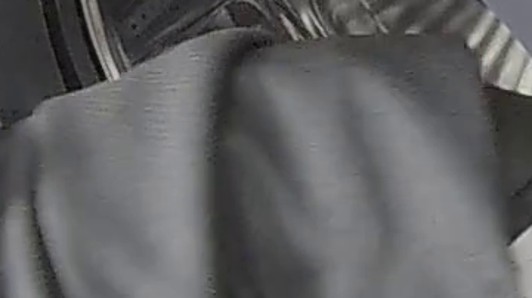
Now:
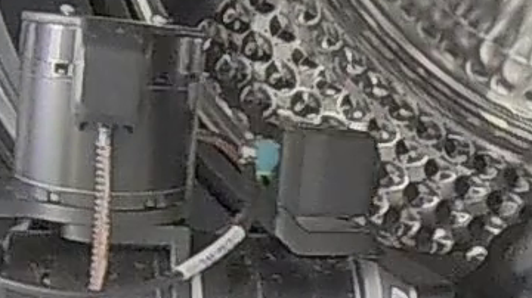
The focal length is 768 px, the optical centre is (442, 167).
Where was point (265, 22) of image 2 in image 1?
hidden
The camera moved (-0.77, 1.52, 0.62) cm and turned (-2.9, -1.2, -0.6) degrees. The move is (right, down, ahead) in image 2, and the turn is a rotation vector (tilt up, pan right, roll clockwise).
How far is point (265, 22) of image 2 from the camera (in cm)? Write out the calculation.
Match in image 1: hidden, so can't triangulate
Depth ≈ 55.8 cm
